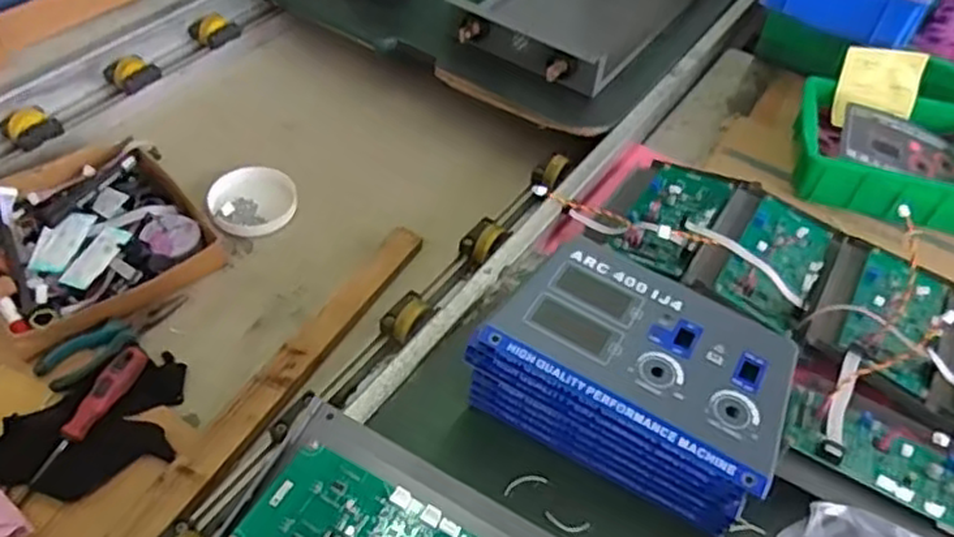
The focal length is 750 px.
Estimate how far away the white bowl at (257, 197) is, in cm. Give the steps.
Edge pixels: (205, 202), (298, 202)
Actual span: about 11.2 cm
Span in the image = 298 - 205 = 93 px
Depth = focal length * actual span / span in the image = 750 * 11.2 / 93 = 90.3 cm
